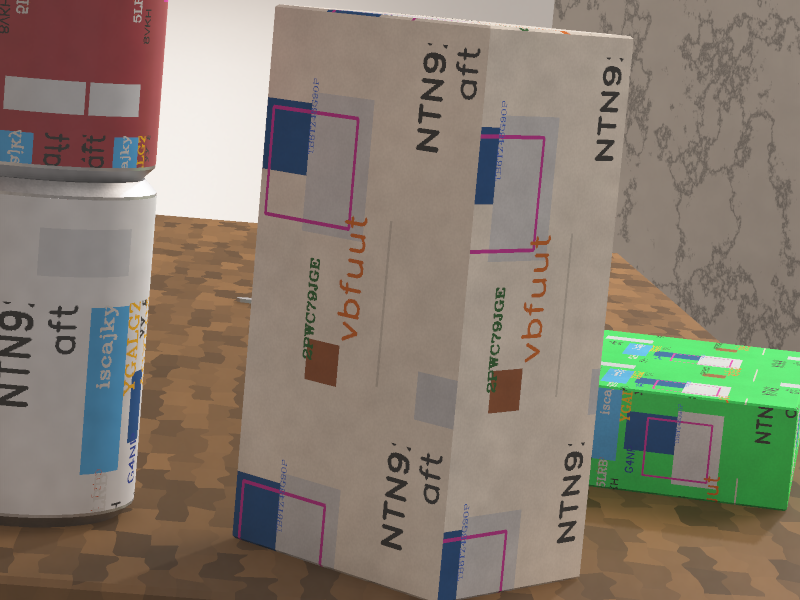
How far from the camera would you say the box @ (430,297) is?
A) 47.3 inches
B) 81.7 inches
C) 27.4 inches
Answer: C
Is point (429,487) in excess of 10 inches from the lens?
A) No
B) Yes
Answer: B
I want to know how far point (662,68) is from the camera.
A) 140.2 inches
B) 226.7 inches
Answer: B
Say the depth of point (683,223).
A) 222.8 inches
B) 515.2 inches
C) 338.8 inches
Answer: A
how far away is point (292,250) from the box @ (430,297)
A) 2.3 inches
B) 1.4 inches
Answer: A
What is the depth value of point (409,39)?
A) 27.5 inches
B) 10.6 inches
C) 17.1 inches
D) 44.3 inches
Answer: A
